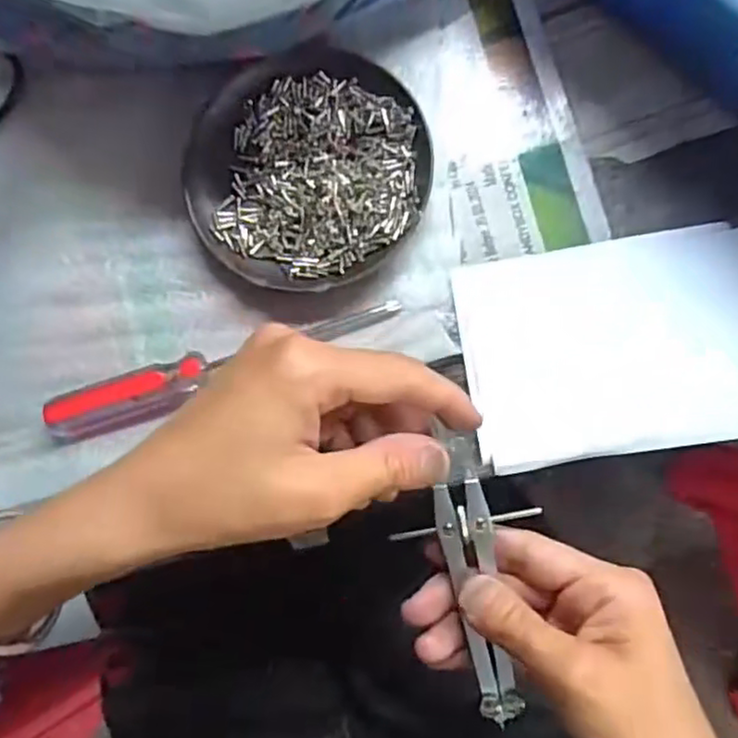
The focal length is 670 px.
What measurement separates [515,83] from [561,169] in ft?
0.16

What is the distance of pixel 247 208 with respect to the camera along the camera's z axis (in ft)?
1.08

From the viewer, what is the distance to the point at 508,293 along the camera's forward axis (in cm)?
32.1

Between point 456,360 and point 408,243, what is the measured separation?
6.2 centimetres

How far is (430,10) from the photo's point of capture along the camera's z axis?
0.34m

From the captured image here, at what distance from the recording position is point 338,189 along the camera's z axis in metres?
0.32

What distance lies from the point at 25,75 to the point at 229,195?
0.445 ft

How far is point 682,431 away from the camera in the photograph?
0.30m

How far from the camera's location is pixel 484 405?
31.6 centimetres

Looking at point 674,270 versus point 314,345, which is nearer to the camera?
point 314,345

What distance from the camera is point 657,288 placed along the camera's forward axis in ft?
1.02

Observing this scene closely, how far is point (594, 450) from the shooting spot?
1.021 ft

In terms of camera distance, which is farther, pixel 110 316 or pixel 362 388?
pixel 110 316

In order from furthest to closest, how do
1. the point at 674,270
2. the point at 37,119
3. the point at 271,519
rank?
the point at 37,119
the point at 674,270
the point at 271,519

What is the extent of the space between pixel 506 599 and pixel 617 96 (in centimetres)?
24.0

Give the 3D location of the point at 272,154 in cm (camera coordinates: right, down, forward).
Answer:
(-4.8, -10.7, 33.1)

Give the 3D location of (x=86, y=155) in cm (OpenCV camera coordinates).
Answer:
(-14.7, -11.1, 34.5)

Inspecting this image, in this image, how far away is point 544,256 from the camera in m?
0.32

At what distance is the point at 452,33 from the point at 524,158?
0.07 metres

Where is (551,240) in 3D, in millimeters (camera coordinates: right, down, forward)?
(87, -62, 321)

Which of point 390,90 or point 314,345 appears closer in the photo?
point 314,345

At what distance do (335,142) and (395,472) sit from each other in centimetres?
17.4

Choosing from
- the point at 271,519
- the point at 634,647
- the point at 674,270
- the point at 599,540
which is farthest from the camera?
the point at 599,540
